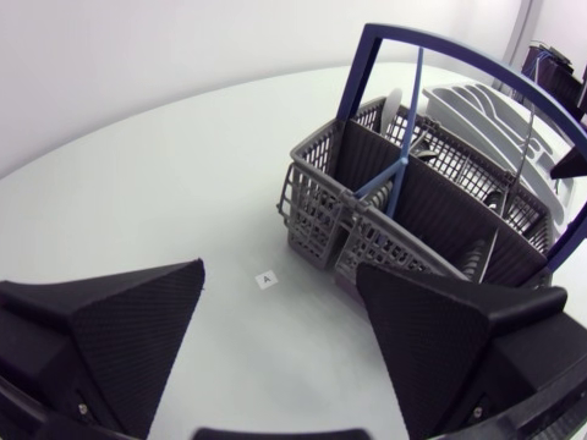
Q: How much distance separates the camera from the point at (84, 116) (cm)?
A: Approximately 36.4 cm
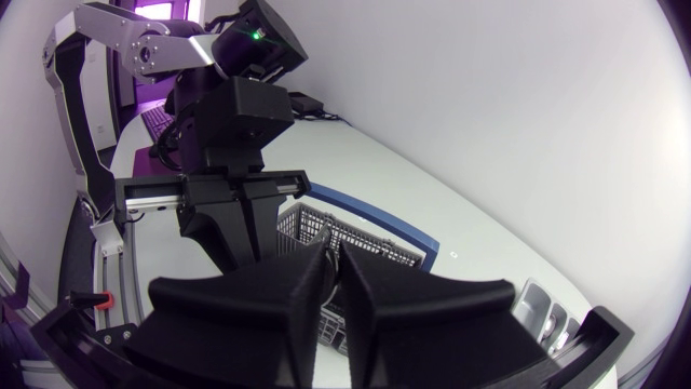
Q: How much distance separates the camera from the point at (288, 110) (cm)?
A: Approximately 14.6 cm
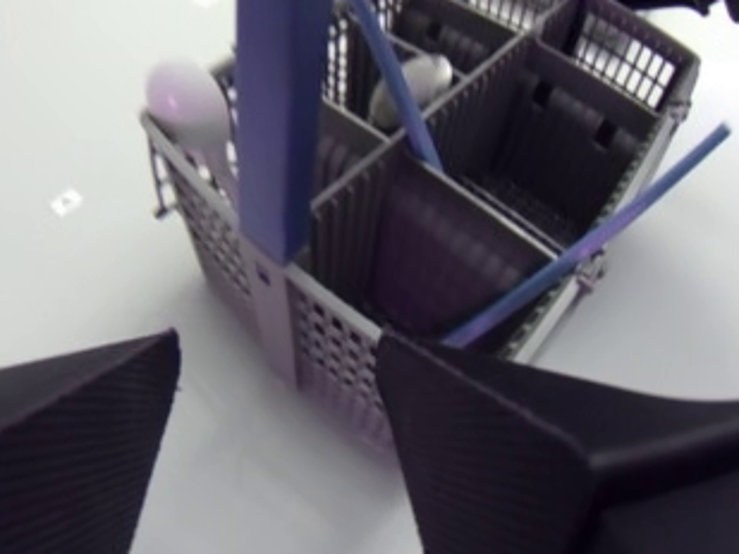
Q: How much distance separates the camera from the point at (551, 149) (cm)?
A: Approximately 25.4 cm
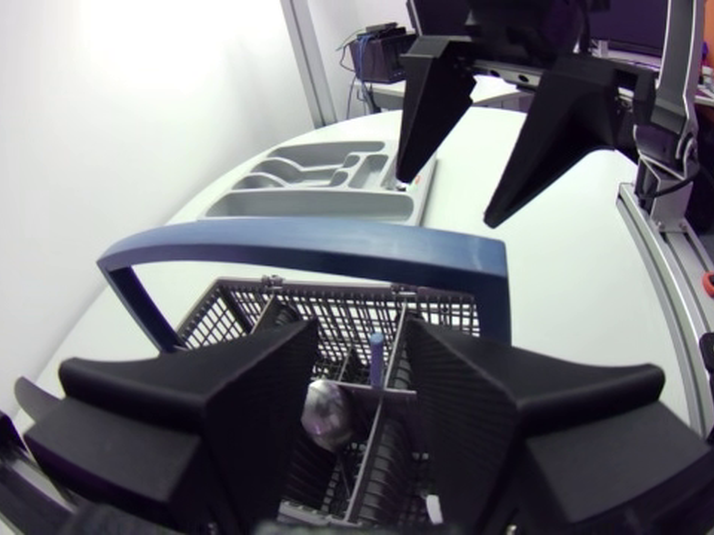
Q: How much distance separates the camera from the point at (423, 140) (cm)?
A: Approximately 18.5 cm
